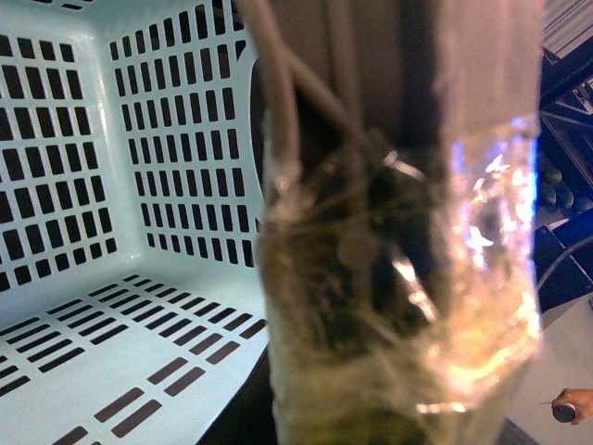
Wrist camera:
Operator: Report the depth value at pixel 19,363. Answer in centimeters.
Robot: The distance between the lens and pixel 19,363 is 22.8 cm.
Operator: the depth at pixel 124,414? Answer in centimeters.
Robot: Pixel 124,414 appears at a camera distance of 18.8 cm.
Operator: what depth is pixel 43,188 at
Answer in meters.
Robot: From where the picture was taken, pixel 43,188 is about 0.272 m away.
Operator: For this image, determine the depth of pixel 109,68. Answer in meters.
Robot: In this image, the depth of pixel 109,68 is roughly 0.292 m.
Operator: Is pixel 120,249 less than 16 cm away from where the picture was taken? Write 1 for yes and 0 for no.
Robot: 0
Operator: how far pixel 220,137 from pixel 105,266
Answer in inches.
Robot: distance from pixel 220,137 to pixel 105,266 is roughly 6.1 in
